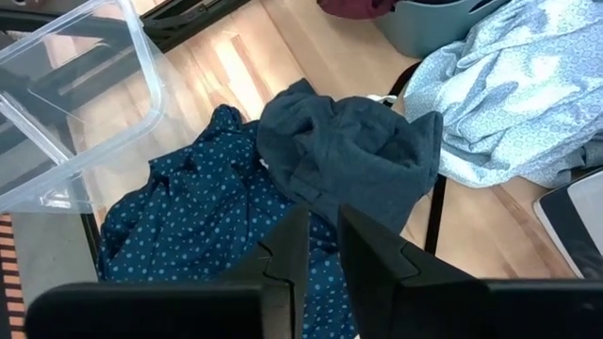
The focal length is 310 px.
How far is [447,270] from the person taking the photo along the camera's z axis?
0.060 metres

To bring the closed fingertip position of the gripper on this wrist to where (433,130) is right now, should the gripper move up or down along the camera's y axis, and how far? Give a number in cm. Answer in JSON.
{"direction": "up", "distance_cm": 5.9}

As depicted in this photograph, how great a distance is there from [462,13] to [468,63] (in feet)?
0.170

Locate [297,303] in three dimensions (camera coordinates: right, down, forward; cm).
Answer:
(-0.1, 3.4, 7.8)

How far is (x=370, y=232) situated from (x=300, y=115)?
0.276m

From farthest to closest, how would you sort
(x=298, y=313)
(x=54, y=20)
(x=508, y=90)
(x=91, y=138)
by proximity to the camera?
1. (x=91, y=138)
2. (x=54, y=20)
3. (x=508, y=90)
4. (x=298, y=313)

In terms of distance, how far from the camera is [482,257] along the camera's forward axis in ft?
1.116

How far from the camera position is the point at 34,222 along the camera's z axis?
1479 mm

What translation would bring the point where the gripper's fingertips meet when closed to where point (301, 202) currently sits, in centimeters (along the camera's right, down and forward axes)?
(-0.9, 1.9, 23.4)

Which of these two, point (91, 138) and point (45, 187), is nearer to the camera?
point (45, 187)

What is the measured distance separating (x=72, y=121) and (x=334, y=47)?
0.441 metres

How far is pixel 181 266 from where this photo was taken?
13.18 inches

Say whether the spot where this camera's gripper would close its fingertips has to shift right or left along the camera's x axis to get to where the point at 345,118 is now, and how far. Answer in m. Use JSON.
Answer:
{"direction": "right", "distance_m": 0.039}

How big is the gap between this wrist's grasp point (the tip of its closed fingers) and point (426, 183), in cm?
21.0

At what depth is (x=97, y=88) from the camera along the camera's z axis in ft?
1.631

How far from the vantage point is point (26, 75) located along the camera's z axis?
0.398 meters

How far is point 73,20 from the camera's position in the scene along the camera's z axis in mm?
359

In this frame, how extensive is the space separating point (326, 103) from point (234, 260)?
7.82 inches

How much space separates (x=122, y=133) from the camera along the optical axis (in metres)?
0.297

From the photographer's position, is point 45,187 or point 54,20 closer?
point 45,187

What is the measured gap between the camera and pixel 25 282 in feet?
4.578

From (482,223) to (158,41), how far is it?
524mm

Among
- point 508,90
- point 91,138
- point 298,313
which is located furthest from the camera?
point 91,138

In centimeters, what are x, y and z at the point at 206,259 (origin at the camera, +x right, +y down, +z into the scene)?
(-10.1, 9.8, 33.4)

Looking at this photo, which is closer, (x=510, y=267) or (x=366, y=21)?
(x=510, y=267)

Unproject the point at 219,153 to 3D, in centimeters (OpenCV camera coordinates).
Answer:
(-9.4, -1.9, 35.9)

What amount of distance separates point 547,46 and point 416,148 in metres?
0.163
